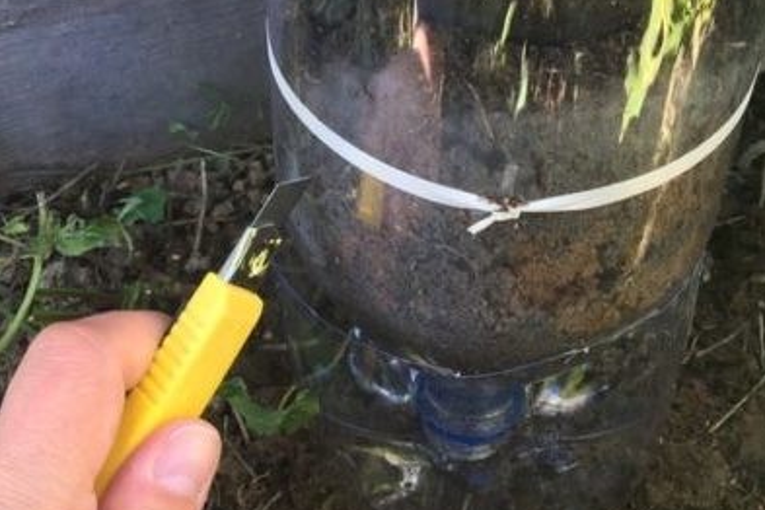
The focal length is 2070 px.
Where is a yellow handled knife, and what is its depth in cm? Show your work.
Location: (203, 335)
Edge pixels: (102, 491), (304, 180)
Apparent size = √((304 − 102)² + (491 − 180)²) = 371 px
Physical size ≈ 7.5 cm
Distance from the camera = focal length × physical size / apparent size = 2070 × 7.5 / 371 = 41.8 cm
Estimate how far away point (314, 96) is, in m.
0.503
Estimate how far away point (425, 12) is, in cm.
46.1
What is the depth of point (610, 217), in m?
0.481
